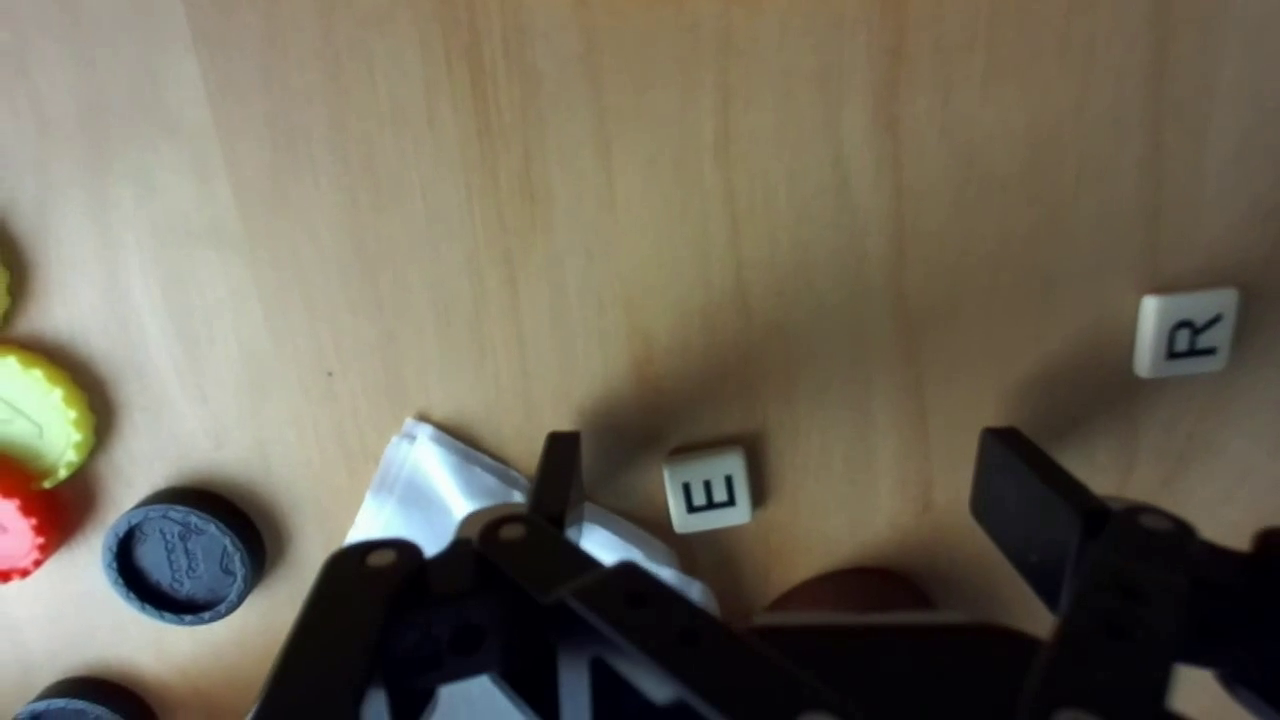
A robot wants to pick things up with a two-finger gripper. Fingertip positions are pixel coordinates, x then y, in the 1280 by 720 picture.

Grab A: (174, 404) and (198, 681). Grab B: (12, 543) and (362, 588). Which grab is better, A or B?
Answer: A

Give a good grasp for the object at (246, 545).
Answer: [[187, 664], [189, 426]]

